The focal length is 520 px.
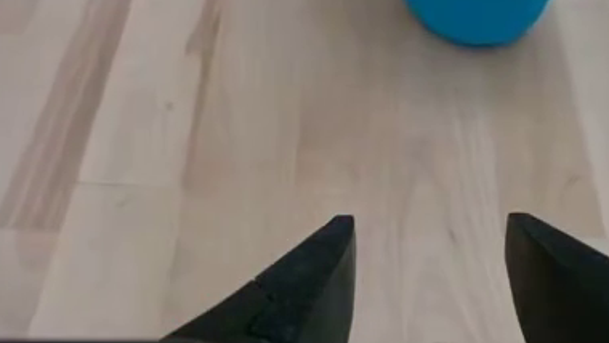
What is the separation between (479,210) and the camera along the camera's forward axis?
225 mm

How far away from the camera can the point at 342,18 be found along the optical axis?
0.909 ft

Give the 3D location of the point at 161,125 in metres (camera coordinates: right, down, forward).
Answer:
(-0.065, -0.021, 0.250)

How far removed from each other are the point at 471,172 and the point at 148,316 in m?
0.149

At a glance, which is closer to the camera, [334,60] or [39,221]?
[39,221]

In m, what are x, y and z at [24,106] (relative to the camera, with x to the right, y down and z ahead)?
(-0.127, -0.030, 0.257)

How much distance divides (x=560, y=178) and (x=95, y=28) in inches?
9.56

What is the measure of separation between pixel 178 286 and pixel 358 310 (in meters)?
0.072

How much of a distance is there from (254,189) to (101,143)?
0.238 feet

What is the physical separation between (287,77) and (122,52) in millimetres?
83

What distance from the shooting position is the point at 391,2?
0.282 metres

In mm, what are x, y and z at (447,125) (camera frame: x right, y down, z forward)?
(70, -22, 245)

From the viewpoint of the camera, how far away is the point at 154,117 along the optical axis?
25.2cm

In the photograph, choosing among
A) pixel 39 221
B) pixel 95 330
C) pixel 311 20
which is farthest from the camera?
pixel 311 20

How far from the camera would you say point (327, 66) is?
263 mm

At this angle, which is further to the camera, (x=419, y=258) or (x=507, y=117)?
(x=507, y=117)

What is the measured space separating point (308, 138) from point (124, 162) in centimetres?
8.2

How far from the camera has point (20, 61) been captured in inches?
10.57

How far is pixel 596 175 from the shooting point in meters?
0.231

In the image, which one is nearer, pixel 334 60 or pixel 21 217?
pixel 21 217

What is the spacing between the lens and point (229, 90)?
25.8 centimetres

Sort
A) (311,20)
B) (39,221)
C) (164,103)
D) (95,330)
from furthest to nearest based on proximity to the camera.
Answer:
(311,20) > (164,103) > (39,221) > (95,330)

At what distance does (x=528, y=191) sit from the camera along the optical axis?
9.01 inches
